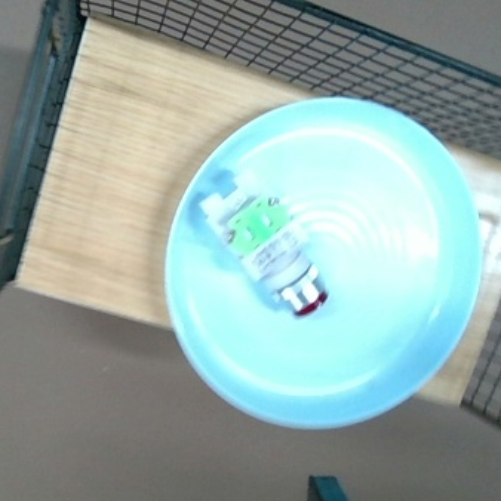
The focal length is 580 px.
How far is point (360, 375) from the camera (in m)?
0.35
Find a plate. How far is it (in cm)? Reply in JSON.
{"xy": [343, 183], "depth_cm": 32.9}
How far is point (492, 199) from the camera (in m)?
0.35
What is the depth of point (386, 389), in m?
0.34
